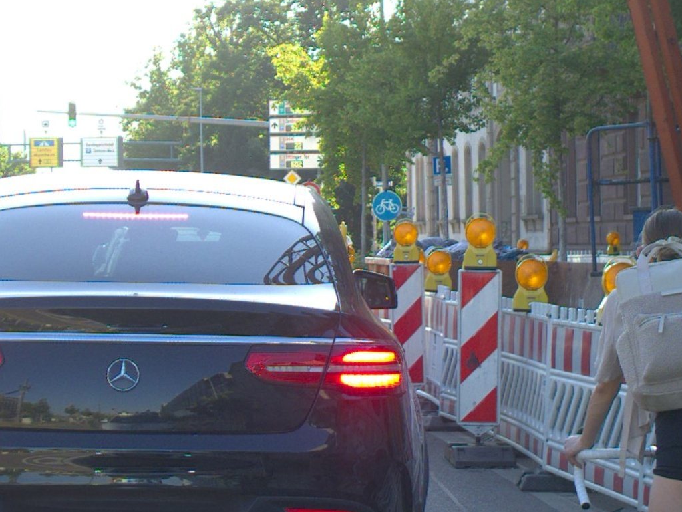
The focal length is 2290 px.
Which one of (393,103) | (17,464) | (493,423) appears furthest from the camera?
(393,103)

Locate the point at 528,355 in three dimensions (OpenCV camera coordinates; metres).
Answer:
(1.26, 0.66, 15.46)

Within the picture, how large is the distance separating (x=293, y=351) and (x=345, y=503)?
0.49m

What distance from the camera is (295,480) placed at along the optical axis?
6937 millimetres

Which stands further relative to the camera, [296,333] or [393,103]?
[393,103]

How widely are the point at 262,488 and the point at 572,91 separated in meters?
24.5

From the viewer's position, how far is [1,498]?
6.94 meters

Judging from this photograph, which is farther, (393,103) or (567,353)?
(393,103)

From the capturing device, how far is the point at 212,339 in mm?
6954

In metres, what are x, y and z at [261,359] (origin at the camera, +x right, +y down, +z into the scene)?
(-0.25, 0.32, 7.07)

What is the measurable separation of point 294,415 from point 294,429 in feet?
0.15

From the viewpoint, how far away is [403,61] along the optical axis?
43.5 metres

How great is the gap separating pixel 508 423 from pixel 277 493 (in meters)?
8.47

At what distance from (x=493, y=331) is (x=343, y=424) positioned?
27.5 ft

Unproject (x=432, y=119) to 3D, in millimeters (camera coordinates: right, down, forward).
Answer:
(1694, -2519, 42658)

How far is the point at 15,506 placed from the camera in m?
6.95

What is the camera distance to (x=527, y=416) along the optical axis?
50.5 ft

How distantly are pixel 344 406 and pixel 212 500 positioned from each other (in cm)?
50

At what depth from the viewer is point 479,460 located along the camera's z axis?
1510 cm

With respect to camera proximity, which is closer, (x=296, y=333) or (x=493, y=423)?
(x=296, y=333)

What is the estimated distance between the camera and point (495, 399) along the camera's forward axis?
608 inches

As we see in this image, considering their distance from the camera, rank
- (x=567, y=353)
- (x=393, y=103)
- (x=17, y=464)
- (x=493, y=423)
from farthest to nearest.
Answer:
(x=393, y=103), (x=493, y=423), (x=567, y=353), (x=17, y=464)

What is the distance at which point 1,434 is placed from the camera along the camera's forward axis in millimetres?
6980
